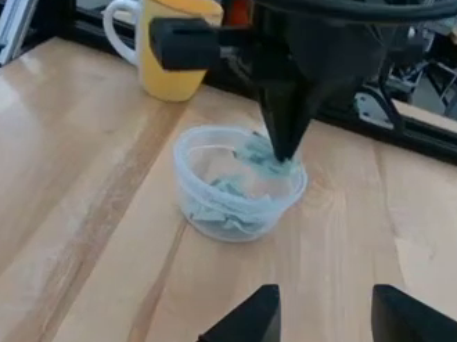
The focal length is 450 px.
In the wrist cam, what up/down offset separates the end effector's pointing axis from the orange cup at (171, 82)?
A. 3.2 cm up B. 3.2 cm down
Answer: A.
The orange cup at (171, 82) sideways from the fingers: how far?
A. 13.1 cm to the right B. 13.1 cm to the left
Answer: B.
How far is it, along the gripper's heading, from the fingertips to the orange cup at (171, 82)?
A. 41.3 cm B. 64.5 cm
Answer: A.
